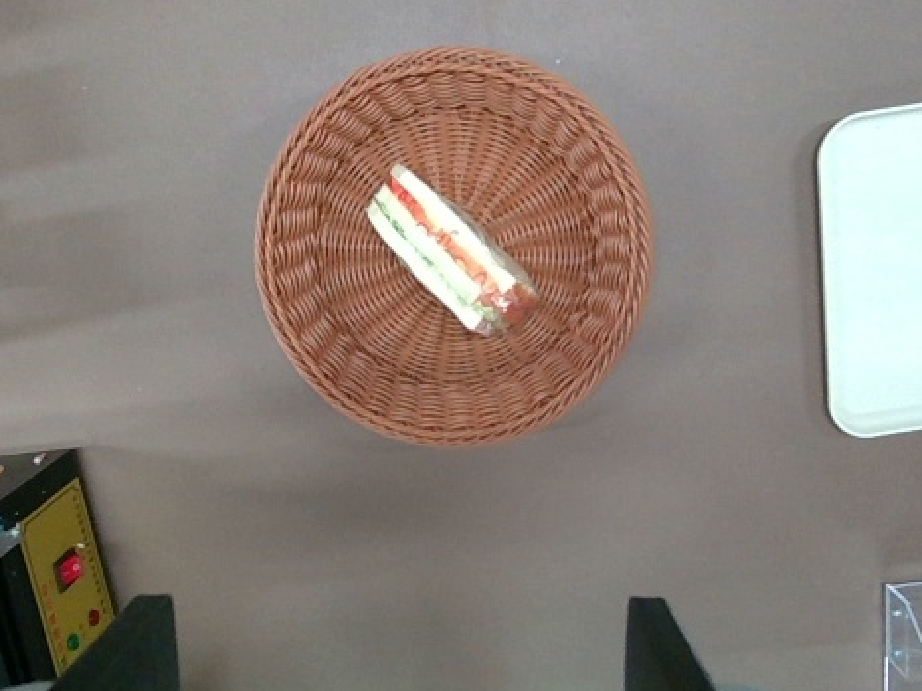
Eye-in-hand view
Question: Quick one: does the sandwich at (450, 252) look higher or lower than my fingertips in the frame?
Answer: The sandwich at (450, 252) is higher in the frame.

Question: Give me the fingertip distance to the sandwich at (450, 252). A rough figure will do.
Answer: The sandwich at (450, 252) sits 15 inches from the gripper's fingertips.

